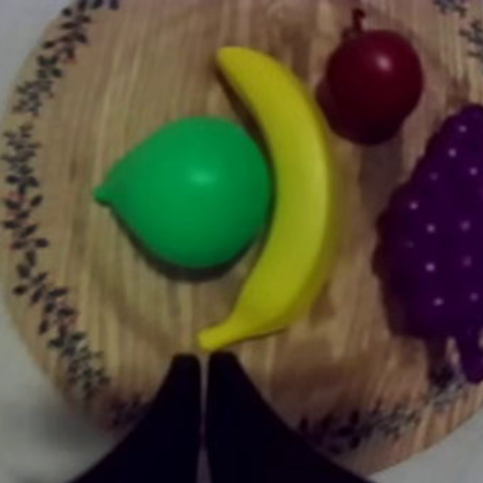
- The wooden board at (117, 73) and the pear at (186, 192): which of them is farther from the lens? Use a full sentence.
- Between the wooden board at (117, 73) and the pear at (186, 192), the more distant from the lens is the wooden board.
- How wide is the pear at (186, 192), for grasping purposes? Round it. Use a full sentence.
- A gripper closing on the pear at (186, 192) needs an opening of about 7 cm.
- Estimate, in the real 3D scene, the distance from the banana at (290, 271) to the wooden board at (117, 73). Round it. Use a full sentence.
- As the crow flies, the banana at (290, 271) to the wooden board at (117, 73) is 15 cm.
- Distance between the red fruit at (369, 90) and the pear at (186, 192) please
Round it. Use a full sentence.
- distance from the red fruit at (369, 90) to the pear at (186, 192) is roughly 10 cm
